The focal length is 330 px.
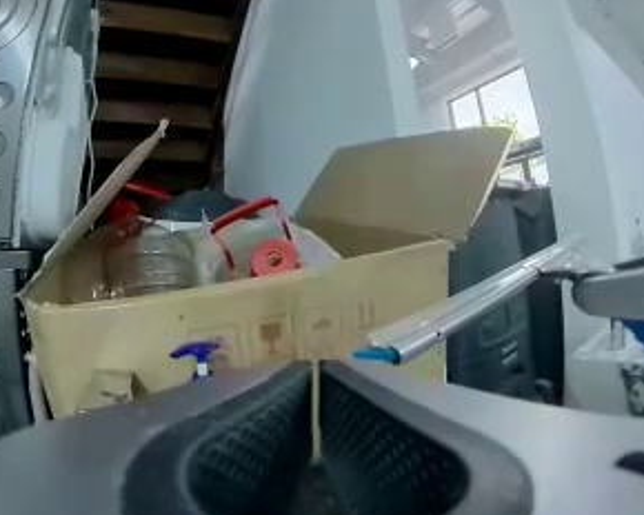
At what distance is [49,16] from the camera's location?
0.44 m

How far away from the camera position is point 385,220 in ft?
2.10

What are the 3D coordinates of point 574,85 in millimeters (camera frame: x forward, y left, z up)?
(1018, -998, 625)

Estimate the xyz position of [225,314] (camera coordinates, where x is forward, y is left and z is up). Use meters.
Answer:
(0.339, 0.098, -0.060)

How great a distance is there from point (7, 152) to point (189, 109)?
159.1 cm

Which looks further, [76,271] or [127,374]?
[76,271]

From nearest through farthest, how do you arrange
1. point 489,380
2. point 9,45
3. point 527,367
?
1. point 9,45
2. point 489,380
3. point 527,367

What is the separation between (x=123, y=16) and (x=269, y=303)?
167.8 cm

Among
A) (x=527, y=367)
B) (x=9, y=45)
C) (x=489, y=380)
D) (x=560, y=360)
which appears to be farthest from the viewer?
(x=560, y=360)

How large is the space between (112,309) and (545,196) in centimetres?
166.1

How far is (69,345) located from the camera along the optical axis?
280 millimetres

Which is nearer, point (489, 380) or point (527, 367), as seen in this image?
point (489, 380)

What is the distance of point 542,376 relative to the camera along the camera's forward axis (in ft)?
4.44

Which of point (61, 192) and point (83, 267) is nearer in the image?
point (61, 192)

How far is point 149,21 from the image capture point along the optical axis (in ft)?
4.06

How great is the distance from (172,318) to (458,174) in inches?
20.04

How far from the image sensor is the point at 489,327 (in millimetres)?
1059

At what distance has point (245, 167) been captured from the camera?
1.85m

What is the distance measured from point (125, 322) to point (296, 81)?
1207 mm

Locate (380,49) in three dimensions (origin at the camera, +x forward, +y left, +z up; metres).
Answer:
(0.776, -0.164, 0.548)

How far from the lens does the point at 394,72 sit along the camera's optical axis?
0.78 metres

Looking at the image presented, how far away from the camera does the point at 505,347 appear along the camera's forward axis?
42.91 inches

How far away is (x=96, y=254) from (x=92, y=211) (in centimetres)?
43.3
